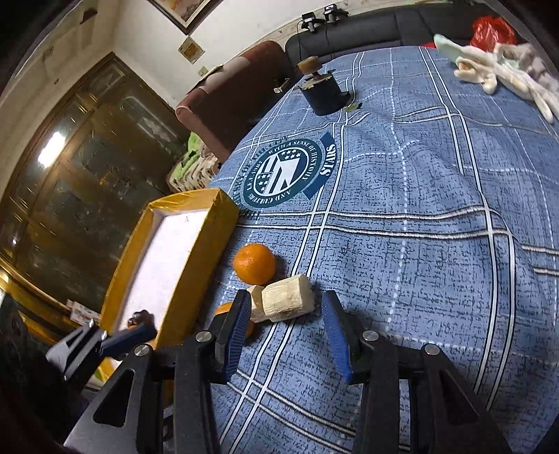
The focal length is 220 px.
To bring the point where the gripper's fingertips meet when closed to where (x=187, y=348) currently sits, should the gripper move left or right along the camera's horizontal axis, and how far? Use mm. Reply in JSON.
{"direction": "left", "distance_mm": 37}

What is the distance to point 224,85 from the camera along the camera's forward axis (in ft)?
3.218

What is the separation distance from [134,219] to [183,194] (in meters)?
2.801

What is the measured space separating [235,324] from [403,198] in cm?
14.6

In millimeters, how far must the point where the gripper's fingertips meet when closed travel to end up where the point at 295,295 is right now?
7

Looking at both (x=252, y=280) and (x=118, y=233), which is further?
(x=118, y=233)

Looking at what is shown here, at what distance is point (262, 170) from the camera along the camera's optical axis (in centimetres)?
28.1

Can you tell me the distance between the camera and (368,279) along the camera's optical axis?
135mm

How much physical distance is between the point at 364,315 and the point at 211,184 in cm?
31.1

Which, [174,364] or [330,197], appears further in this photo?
[330,197]

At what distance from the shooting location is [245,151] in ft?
1.088

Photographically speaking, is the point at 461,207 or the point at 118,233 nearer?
the point at 461,207

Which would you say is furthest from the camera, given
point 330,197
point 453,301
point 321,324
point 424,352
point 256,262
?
point 330,197

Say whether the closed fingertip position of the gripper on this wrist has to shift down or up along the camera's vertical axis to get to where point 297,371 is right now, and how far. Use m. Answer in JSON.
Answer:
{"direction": "down", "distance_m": 0.054}

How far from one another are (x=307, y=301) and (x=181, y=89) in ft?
10.101

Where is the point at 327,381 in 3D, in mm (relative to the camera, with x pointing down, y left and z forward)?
(89, -27, 113)

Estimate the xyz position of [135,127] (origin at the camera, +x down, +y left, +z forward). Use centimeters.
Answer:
(-152.0, 200.4, 207.4)

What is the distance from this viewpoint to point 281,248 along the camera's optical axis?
0.193 m

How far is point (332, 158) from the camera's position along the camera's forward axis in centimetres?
21.9

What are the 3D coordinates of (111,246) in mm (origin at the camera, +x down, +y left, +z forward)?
(81, 2264, 2146)

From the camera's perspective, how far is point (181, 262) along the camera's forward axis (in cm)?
26.5

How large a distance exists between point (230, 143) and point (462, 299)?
51.99 inches

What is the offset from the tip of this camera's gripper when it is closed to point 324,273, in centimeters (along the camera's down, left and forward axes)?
(-1.2, -2.8, 2.6)

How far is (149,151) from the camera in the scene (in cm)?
232.5

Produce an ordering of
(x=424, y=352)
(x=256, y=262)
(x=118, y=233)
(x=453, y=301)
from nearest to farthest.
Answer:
(x=424, y=352), (x=453, y=301), (x=256, y=262), (x=118, y=233)

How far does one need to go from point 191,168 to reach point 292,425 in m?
2.043

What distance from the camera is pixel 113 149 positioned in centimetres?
193.2
